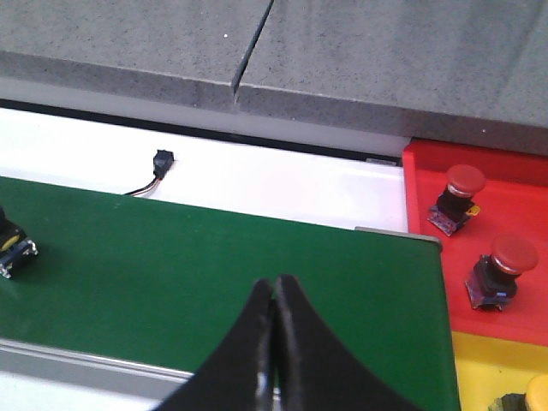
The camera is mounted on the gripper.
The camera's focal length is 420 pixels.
Input: Alignment to the yellow tray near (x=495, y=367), two components please: lateral and vertical. (in centimetres) Reply in plain English.
Output: Shift it 19.2 cm to the right and 20.2 cm down.
Input: From the camera, how far is the yellow button near (x=537, y=387) in centimetres? Reply in plain English.
Output: Looks like 29.0 cm.
Input: Estimate the distance between the fingertips and the domed red button near (x=515, y=254). (in centimetres) Reply in plain English.
Output: Estimated at 32.3 cm.
Input: In the gripper frame, where vertically is the yellow button near (x=537, y=387) compared with the gripper's line of pointing in centimetres? Reply in plain English.
Output: You need 15.4 cm down.
Input: L/R offset to the yellow button near (x=537, y=387) from the tips in centimetres? Reply in plain English.
Output: It's 17.8 cm to the right.
